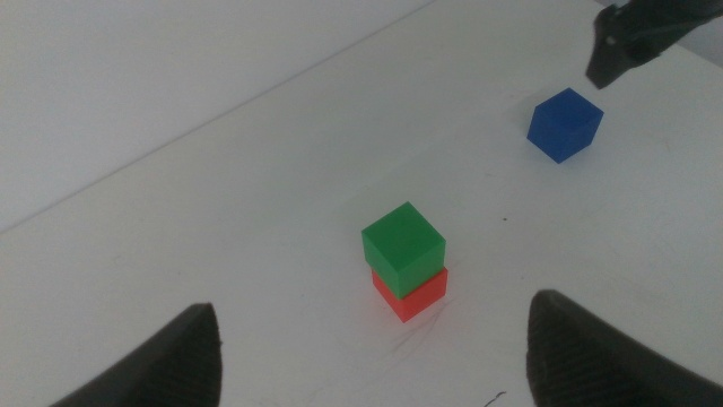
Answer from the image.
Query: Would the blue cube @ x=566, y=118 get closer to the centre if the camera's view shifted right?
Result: yes
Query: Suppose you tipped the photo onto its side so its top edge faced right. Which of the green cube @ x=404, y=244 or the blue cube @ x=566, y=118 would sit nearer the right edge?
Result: the blue cube
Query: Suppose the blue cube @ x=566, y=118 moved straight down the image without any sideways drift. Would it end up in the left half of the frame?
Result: no
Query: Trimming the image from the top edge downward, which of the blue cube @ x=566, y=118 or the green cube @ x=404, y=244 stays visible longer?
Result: the green cube
